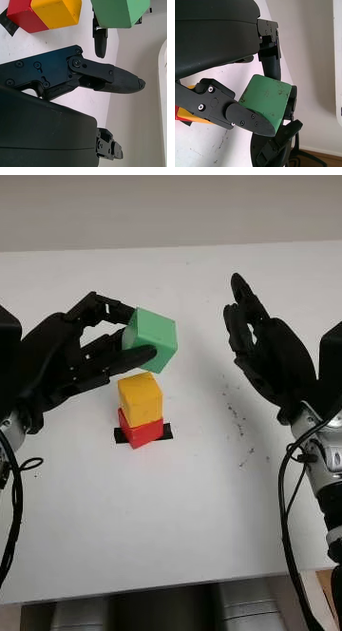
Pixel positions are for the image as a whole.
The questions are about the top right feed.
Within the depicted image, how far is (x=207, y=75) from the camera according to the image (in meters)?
0.301

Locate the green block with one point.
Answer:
(266, 98)

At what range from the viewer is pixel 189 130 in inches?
10.12

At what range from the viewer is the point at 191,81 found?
26.4 centimetres

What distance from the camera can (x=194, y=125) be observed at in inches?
10.58

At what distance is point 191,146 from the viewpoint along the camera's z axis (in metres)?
0.261

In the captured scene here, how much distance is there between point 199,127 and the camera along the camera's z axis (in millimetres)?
279

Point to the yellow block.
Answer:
[192, 116]

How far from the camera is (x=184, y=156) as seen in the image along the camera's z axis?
24.5cm

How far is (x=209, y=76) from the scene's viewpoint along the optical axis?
30.5cm
